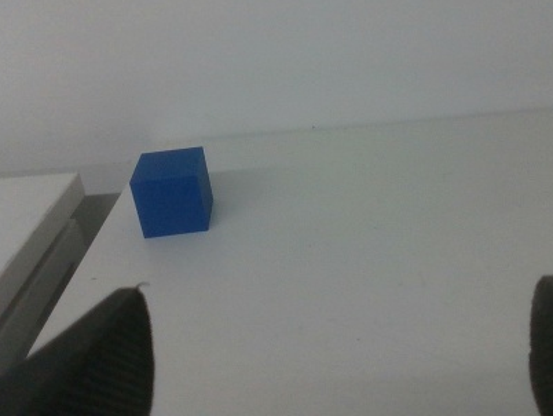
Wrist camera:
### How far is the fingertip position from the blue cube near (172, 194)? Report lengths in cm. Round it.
Approximately 37 centimeters

